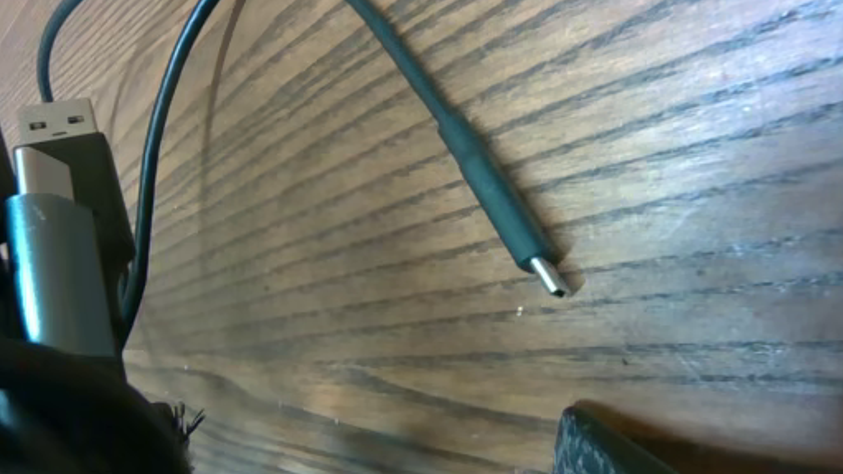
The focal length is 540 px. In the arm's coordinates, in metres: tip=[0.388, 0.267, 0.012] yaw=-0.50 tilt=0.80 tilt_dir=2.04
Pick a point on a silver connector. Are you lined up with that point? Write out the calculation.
Silver connector: at (545, 271)
Spot straight below the gripper: (458, 397)
Offset right in the picture ≈ 0.020 m
Offset up in the picture ≈ 0.029 m
Picture right, in the arm's axes = (cos(yaw), sin(yaw)) = (cos(-0.50), sin(-0.50)) = (0.878, -0.479)
Picture up, in the arm's axes = (-sin(yaw), cos(yaw)) = (0.479, 0.878)
Move = offset right × picture right + offset up × picture up = 0.020 × (0.878, -0.479) + 0.029 × (0.479, 0.878) = (0.031, 0.016) m
New position = tip + move = (0.388, 0.267) + (0.031, 0.016) = (0.419, 0.283) m
Distance to move = √(0.031² + 0.016²) = 0.035 m
Lined up (within 0.02 m)? 0.035 ≥ 0.02, so no
